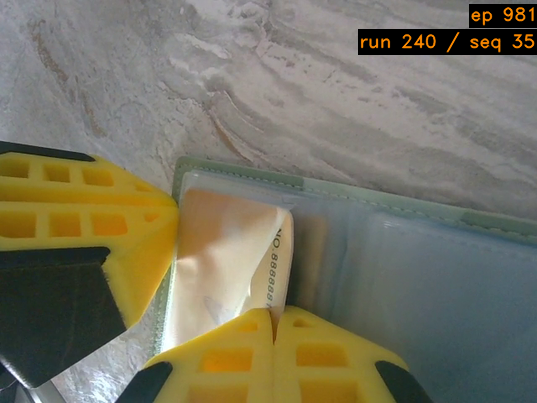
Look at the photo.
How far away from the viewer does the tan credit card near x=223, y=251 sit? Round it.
approximately 0.11 m
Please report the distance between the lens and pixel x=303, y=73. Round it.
approximately 0.10 m
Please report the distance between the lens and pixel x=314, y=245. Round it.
approximately 0.10 m
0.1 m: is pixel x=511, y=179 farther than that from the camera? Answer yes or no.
no
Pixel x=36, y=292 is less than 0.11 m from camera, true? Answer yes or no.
yes
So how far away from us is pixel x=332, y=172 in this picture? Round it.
approximately 0.10 m
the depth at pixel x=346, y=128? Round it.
approximately 0.09 m
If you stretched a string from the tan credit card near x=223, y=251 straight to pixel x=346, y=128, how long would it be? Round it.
approximately 0.05 m
